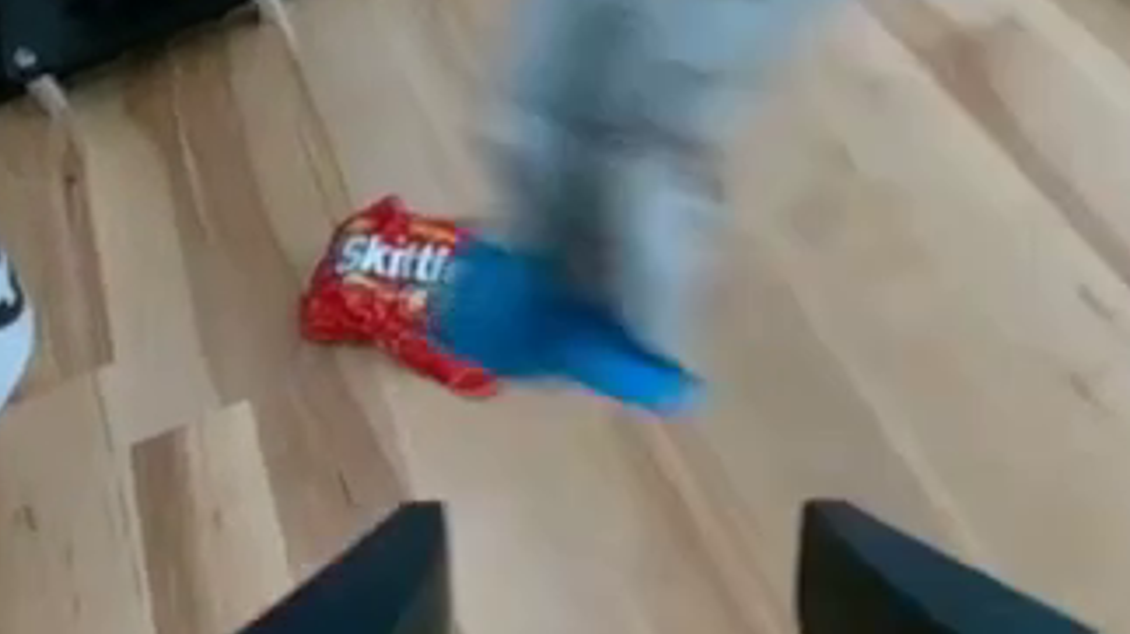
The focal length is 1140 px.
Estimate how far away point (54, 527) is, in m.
0.37
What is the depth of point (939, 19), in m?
0.42
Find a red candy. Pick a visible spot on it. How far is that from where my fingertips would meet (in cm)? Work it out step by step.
Where the fingertips would meet: pixel (643, 548), depth ≈ 10.9 cm
Red candy: pixel (365, 302), depth ≈ 38.3 cm
Forward = object depth − fingertip depth = 38.3 − 10.9 = 27.4 cm
Right of the fingertips ≈ -6.7 cm
Down from the fingertips ≈ -3.6 cm
Total distance = √(forward² + right² + down²) = √(27.4² + (-6.7)² + (-3.6)²) = 28.4 cm
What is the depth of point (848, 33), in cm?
42.8
